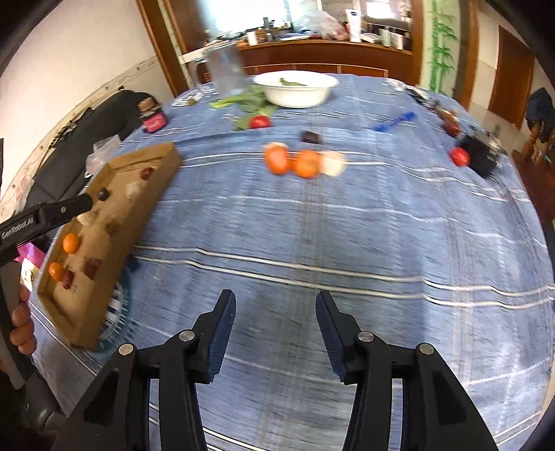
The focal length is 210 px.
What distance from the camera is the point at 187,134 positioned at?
35.5 cm

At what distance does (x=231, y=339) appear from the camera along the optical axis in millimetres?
153

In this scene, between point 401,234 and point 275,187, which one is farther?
point 275,187

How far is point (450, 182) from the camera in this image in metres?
0.193

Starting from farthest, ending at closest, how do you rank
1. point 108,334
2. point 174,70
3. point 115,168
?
point 174,70 → point 115,168 → point 108,334

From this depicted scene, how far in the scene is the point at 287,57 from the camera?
67.5 centimetres

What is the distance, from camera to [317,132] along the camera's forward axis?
0.879 ft

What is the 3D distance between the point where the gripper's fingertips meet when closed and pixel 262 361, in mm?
56

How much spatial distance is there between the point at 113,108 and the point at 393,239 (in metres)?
1.466

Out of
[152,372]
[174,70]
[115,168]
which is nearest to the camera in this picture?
[152,372]

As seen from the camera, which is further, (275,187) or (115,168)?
(115,168)

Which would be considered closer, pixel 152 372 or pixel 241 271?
pixel 152 372

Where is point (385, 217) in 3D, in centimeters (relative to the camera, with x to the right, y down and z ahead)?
(10.8, -2.1, 18.7)

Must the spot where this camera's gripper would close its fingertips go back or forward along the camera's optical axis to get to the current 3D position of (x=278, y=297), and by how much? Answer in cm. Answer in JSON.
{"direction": "forward", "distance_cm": 3.7}

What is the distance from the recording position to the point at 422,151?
23.0 cm

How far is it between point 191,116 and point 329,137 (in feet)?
1.130

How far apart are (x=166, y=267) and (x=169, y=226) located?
5.6cm

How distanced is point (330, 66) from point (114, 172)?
0.873m

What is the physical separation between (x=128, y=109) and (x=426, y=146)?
1.454 metres

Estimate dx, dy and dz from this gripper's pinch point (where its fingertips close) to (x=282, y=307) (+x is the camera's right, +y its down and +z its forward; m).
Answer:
(0.005, 0.017, 0.032)

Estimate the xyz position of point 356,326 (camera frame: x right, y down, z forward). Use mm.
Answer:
(35, 37, 81)

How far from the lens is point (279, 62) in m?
0.710

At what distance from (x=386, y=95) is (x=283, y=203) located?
15.06 inches

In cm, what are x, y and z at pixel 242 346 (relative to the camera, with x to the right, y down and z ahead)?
(-2.4, 8.3, 14.8)

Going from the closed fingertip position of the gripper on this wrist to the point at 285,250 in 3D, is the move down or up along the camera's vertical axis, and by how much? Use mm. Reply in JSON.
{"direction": "up", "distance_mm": 26}

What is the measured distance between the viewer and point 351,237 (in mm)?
183

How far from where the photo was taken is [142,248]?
21.9 centimetres
